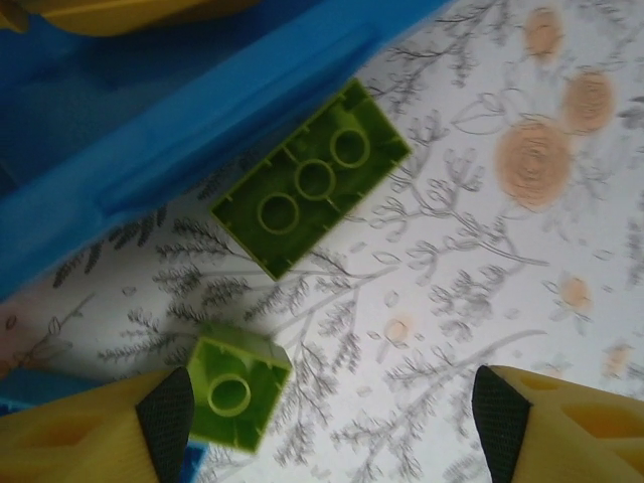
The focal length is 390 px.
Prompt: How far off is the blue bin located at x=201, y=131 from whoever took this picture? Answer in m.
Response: The blue bin located at x=201, y=131 sits about 0.08m away.

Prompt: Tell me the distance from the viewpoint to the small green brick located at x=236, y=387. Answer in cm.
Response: 13cm, roughly.

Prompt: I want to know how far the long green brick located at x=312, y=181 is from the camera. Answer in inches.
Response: Around 5in.

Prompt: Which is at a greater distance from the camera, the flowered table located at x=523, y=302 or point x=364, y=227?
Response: The flowered table located at x=523, y=302 is further.

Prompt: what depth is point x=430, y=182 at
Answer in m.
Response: It's about 0.16m away.

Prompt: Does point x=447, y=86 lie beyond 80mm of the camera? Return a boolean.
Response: True

